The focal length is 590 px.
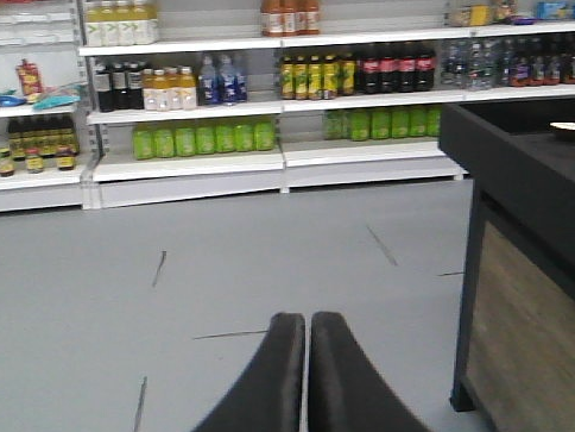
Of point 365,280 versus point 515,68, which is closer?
point 365,280

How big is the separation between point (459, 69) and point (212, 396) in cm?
220.9

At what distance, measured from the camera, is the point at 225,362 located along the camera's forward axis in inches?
65.87

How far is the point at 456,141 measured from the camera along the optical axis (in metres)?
1.148

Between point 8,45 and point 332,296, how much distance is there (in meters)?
2.063

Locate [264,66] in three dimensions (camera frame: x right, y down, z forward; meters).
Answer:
(-0.121, -0.776, 3.051)

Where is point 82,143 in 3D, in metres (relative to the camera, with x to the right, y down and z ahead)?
(-1.065, -0.377, 3.110)

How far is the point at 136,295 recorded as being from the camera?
205.1 cm

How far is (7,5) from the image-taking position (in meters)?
2.815

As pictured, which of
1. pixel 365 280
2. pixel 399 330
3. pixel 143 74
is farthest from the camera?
pixel 143 74

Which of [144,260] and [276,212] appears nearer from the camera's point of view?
[144,260]

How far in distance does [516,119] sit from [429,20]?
2.009m

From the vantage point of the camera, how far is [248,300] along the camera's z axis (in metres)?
1.981

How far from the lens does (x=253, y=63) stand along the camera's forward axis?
303.8cm

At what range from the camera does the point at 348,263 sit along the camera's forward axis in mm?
2190

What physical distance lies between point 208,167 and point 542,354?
206.1 centimetres

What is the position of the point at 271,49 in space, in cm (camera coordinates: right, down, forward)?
(-8.3, -85.4, 301.9)

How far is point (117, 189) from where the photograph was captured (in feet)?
9.207

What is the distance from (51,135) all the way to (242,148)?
927mm

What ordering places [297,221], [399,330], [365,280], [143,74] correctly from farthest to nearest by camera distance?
1. [143,74]
2. [297,221]
3. [365,280]
4. [399,330]

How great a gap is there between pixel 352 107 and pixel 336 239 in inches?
37.66

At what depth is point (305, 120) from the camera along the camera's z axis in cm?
318.5

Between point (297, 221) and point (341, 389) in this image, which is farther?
point (297, 221)
